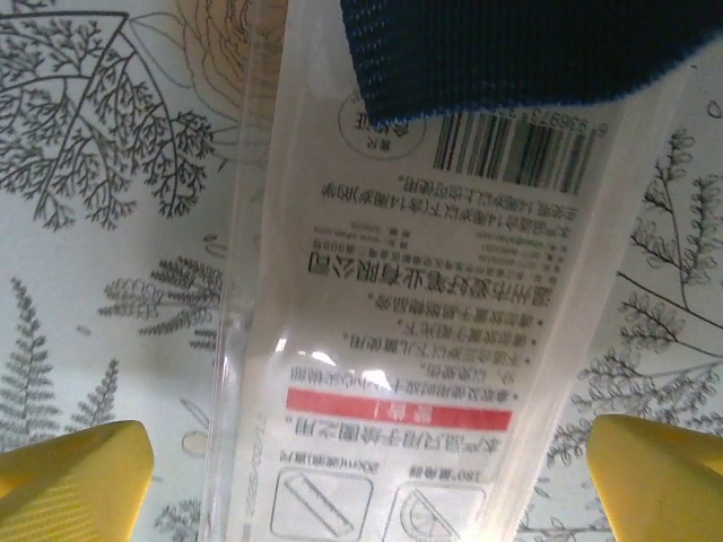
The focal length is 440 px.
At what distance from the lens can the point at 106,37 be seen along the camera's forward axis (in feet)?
0.28

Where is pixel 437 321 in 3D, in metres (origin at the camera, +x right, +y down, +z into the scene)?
(0.016, 0.011, 0.100)

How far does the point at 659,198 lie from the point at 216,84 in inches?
3.93

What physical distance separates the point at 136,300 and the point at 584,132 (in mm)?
105

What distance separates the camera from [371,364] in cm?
10.2

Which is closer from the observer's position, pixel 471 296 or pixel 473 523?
pixel 471 296

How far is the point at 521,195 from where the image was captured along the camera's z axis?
0.304ft

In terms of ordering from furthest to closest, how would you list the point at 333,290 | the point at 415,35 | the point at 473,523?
1. the point at 473,523
2. the point at 333,290
3. the point at 415,35

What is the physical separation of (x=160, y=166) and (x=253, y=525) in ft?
0.33

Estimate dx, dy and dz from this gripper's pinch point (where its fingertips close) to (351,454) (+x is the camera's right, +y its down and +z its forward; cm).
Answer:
(-0.4, 1.0, 1.7)

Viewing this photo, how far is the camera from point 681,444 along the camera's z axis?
0.245 feet

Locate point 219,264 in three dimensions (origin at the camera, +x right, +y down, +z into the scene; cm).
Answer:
(-3.3, -0.1, 10.0)

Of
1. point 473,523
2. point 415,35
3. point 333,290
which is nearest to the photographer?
point 415,35

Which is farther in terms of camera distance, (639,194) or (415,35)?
(639,194)

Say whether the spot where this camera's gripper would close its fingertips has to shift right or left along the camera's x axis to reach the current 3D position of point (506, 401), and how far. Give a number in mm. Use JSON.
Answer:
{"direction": "right", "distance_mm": 35}

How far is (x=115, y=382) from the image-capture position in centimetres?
10.9

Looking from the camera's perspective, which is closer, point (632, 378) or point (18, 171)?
point (18, 171)

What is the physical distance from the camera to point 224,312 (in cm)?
10.4

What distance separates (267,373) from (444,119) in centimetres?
6.8

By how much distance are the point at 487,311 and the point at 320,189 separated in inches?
1.82

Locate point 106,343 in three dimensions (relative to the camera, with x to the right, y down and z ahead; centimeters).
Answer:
(-6.3, 1.8, 10.6)

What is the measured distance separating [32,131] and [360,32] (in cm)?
7.1

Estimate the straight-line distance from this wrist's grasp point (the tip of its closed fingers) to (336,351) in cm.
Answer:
2.0

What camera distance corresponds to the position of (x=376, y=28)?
0.08 meters

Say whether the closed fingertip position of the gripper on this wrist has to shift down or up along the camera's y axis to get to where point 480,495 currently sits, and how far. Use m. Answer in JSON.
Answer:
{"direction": "down", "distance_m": 0.027}

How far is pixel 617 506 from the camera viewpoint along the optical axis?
8.5cm

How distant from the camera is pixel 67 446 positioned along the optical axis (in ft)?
0.26
